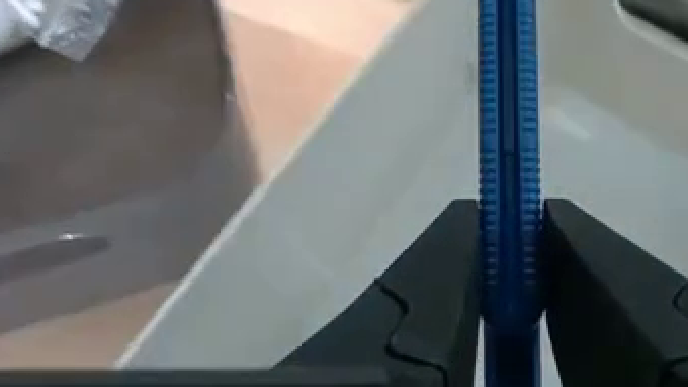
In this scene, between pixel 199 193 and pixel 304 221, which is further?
pixel 199 193

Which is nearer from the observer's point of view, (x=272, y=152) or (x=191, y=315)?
(x=191, y=315)

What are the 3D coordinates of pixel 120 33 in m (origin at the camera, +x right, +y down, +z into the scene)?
(-0.084, -0.062, 0.266)

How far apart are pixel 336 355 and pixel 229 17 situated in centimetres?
22.2

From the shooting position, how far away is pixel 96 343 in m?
0.223

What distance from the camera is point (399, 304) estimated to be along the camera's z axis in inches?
2.83

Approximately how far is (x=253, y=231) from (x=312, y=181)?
0.068 feet

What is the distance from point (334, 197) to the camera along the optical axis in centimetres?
18.7

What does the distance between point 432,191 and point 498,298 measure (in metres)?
0.136

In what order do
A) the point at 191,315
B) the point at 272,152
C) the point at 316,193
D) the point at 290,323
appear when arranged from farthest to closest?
1. the point at 272,152
2. the point at 290,323
3. the point at 316,193
4. the point at 191,315

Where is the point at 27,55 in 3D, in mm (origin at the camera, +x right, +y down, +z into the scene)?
(-116, -52, 264)

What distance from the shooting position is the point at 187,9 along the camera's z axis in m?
0.267

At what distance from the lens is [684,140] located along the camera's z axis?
215 mm

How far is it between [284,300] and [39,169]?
108mm

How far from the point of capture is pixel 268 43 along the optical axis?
25.9 cm

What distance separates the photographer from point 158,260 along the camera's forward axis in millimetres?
227

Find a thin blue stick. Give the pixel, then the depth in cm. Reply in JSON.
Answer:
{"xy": [506, 27], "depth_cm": 10.2}

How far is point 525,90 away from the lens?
0.100 metres
